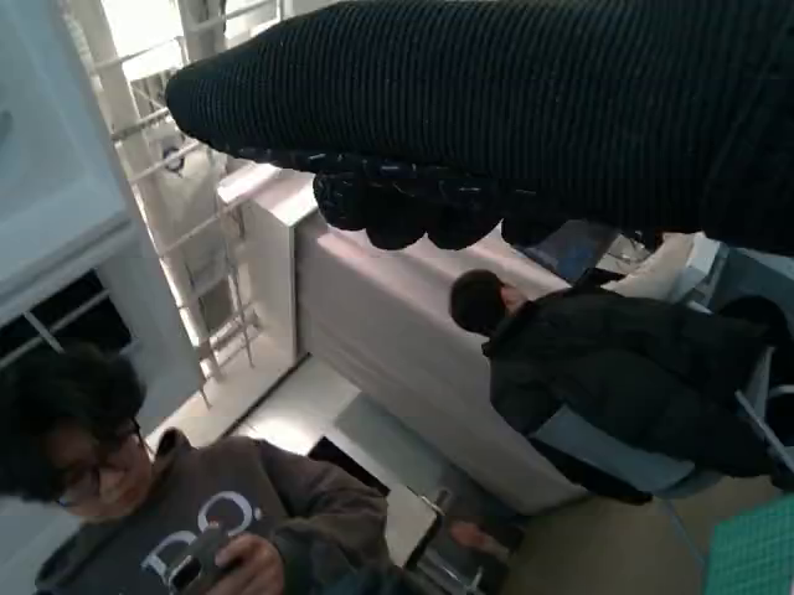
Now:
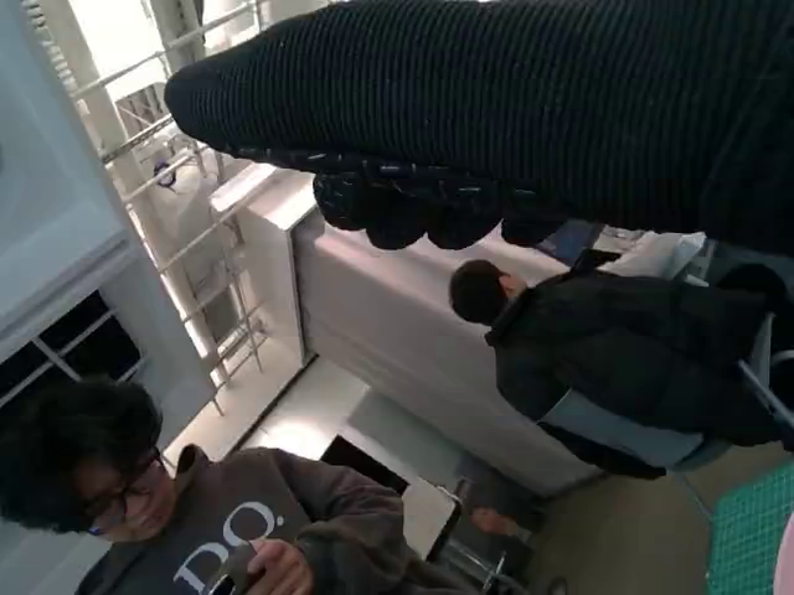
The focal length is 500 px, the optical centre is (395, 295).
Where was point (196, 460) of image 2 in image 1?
[177, 445]
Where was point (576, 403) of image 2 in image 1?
[569, 420]
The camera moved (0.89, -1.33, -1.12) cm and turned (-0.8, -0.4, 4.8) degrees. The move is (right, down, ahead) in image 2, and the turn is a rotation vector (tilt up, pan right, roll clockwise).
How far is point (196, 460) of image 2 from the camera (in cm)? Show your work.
Same point in image 1: (177, 445)
Lens distortion: small
Corrected for the turn = (177, 445) rotated by (0.8, 0.4, -4.8) degrees = (195, 454)
Shift in y = 454 − 460 = -6 px, too small to triangulate
Depth by eye ≈ 74.7 cm
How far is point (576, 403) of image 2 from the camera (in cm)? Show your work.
Same point in image 1: (569, 420)
Lens distortion: small
Corrected for the turn = (569, 420) rotated by (0.8, 0.4, -4.8) degrees = (582, 398)
Shift in x = 582 − 576 = 6 px, too small to triangulate
Depth by eye ≈ 103.3 cm
